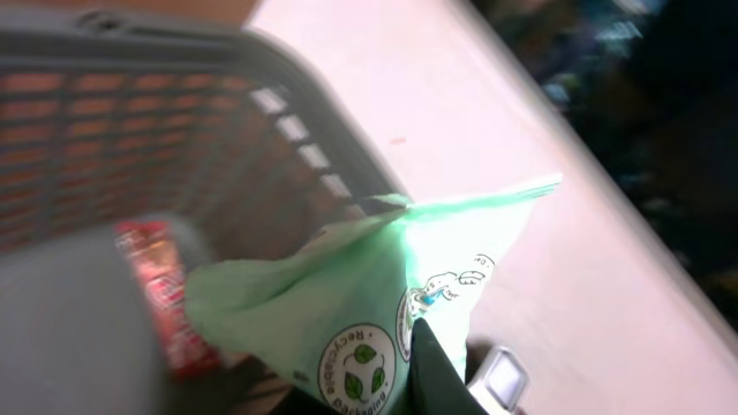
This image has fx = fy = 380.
Question: I'm trying to figure out if the point at (281, 23) or the point at (148, 306) is closer to the camera. Which?
Answer: The point at (148, 306), it seems.

Question: At what distance from the camera does the point at (170, 82) appear?
Answer: Roughly 11.7 inches.

Question: What's the depth to the point at (548, 311)?
Answer: The point at (548, 311) sits about 25.7 inches away.

